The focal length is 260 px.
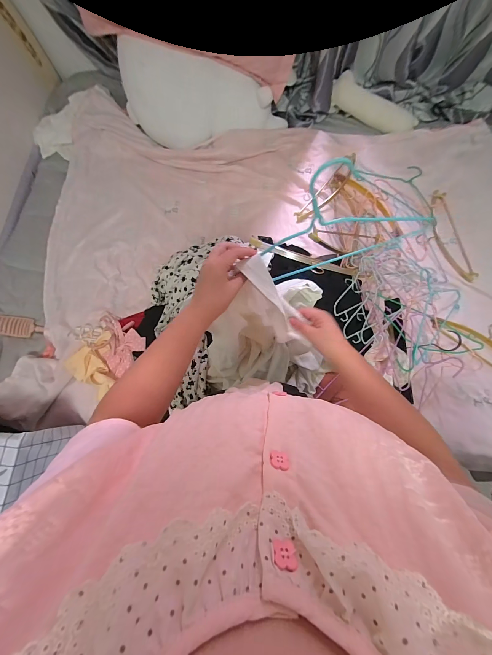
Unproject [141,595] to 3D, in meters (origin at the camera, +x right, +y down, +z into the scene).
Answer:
(-0.050, 0.129, 0.125)

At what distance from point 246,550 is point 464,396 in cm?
96.0

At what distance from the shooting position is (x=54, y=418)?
0.843 m

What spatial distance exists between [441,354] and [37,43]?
6.030ft

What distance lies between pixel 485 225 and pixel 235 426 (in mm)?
1219

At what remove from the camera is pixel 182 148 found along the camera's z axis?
106.6cm

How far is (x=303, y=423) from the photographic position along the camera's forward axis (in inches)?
9.68

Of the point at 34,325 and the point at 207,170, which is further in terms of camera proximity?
the point at 207,170

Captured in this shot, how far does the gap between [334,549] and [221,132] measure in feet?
4.246

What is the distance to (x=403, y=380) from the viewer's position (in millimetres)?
785

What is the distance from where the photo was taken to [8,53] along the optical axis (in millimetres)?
926

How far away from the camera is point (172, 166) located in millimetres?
1073

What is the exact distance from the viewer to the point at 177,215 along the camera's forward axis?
1.040m

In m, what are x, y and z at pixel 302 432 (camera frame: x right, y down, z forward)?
(0.052, 0.096, 0.237)

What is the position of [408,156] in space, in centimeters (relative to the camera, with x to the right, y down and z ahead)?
(65.3, -68.7, 104.2)

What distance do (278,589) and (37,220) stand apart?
1.252 meters

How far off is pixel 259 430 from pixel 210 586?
10.7 centimetres

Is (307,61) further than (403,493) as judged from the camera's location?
Yes

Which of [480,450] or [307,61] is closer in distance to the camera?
[480,450]

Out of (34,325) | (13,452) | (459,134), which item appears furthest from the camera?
(459,134)

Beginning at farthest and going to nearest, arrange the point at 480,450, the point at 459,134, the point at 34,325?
the point at 459,134 > the point at 34,325 > the point at 480,450

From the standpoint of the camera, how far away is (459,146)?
101.3 cm

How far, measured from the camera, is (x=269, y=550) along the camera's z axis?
0.156 metres
